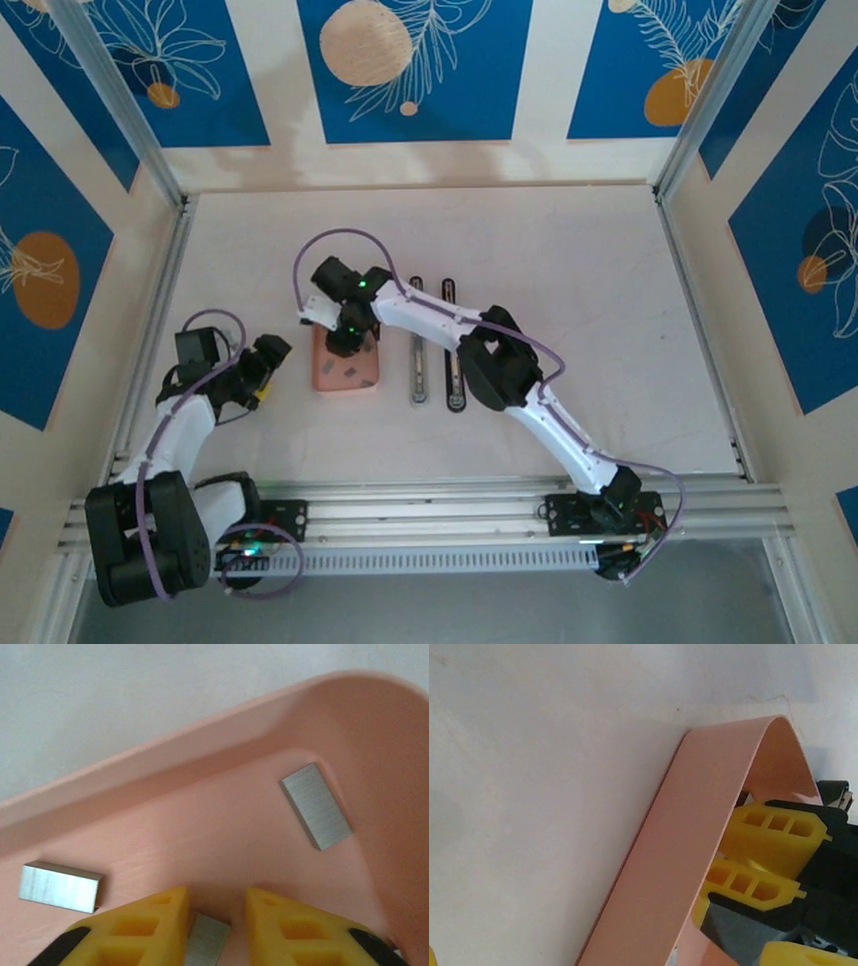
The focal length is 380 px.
In this picture, the tray at (668, 881) is left of the gripper or right? Answer in JSON.
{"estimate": "right"}

How far away along the pointing direction is the tray at (668, 881) from the gripper fingertips? I need it in centimeters. No need to be exact. Answer in JSON.
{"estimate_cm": 6}

